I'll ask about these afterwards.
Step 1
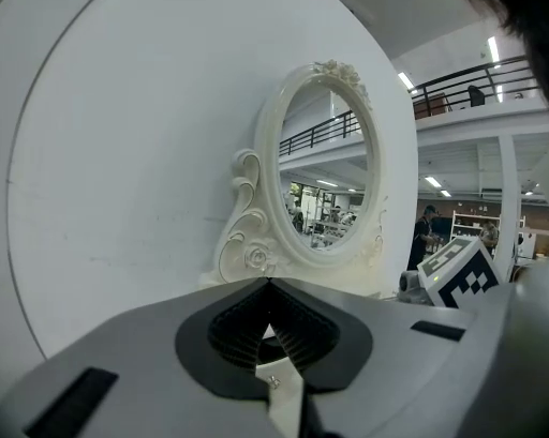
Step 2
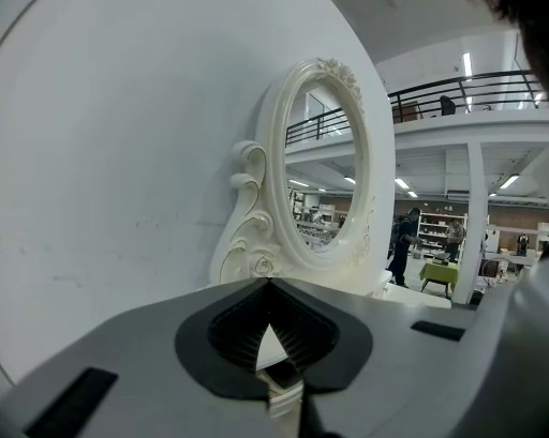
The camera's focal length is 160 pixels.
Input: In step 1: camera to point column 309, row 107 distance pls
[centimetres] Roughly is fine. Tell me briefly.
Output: Point column 309, row 107 sits about 42 centimetres away.
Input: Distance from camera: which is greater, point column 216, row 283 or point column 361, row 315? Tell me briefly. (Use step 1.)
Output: It would be point column 216, row 283.
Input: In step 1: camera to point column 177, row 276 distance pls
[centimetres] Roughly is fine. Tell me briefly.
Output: Roughly 35 centimetres.
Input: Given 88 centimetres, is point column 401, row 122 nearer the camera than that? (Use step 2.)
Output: no
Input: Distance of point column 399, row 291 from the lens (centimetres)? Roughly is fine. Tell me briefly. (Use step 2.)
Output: Somewhere near 61 centimetres.
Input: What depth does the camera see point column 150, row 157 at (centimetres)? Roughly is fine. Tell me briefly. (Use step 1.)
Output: Point column 150, row 157 sits about 29 centimetres away.
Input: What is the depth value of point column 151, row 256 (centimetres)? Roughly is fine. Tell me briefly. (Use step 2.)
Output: 25 centimetres or so.
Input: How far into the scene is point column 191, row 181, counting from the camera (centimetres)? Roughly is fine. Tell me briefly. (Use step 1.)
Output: It's roughly 33 centimetres from the lens.
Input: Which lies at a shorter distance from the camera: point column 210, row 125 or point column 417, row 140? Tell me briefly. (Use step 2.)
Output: Point column 210, row 125 is the nearer one.
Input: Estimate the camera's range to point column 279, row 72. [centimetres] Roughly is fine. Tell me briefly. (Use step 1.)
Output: The depth is 37 centimetres.
